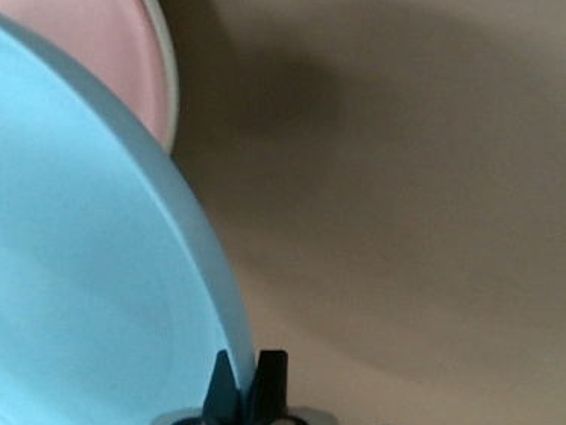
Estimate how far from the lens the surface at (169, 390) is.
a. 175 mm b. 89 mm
a
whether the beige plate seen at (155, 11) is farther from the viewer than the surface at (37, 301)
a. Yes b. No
a
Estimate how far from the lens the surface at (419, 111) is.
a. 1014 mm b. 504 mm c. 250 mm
c
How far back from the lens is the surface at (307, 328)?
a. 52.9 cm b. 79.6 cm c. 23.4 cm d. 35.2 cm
d
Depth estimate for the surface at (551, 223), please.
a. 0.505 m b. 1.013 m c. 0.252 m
c
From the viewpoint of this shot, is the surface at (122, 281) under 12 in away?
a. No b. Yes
b
